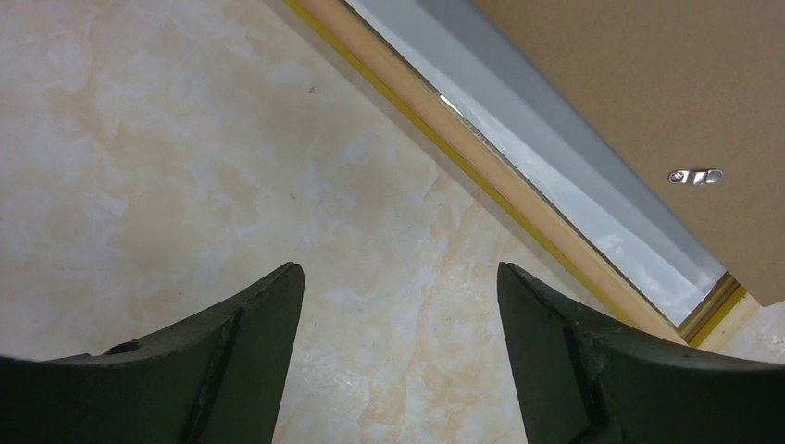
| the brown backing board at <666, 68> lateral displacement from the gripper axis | right 11.9 centimeters |
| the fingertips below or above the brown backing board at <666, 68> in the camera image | below |
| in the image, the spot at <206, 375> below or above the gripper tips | below |
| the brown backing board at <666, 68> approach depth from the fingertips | 8.5 centimeters |
